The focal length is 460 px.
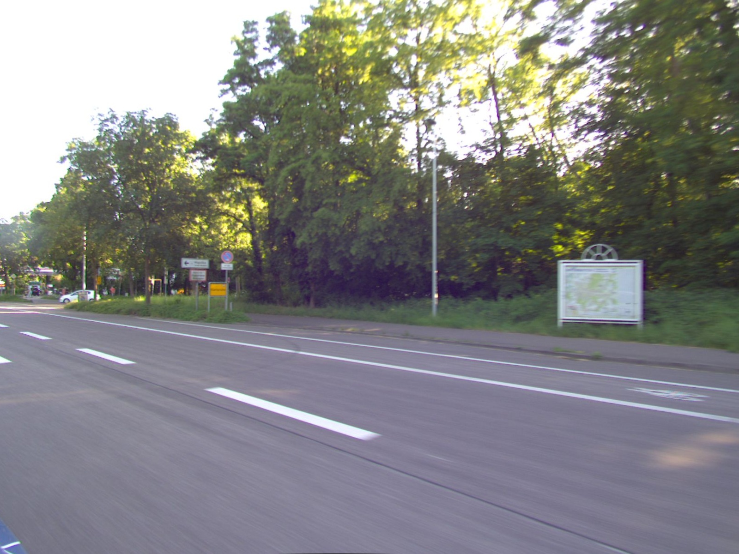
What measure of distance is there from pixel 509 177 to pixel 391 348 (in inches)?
463

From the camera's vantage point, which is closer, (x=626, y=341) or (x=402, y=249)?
(x=626, y=341)

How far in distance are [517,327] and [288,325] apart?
9.63 meters

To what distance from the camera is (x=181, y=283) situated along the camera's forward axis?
2311 inches

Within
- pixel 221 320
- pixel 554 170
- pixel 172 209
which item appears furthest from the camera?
pixel 172 209

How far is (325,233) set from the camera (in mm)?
20761

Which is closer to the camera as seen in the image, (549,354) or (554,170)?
(549,354)

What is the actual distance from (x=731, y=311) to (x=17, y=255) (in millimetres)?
67623

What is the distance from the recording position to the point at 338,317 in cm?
2339

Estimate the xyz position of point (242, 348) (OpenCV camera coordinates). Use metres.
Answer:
(-3.28, 1.78, 11.65)

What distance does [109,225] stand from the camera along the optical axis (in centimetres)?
2661

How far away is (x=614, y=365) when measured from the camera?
428 inches

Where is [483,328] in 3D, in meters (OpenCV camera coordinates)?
(4.33, 1.94, 18.03)

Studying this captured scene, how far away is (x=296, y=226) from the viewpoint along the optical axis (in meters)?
22.0

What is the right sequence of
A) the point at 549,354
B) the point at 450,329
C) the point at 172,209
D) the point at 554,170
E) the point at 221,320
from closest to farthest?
the point at 549,354, the point at 450,329, the point at 554,170, the point at 221,320, the point at 172,209

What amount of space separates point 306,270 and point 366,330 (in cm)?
687

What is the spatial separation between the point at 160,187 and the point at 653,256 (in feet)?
86.3

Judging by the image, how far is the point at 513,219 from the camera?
21273mm

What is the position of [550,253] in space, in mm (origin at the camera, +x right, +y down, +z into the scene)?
(8004, -1007, 21052)

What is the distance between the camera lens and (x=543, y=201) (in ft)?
68.5

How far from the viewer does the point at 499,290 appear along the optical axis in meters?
24.4

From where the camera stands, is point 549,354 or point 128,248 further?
point 128,248

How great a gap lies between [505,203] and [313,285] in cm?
1198
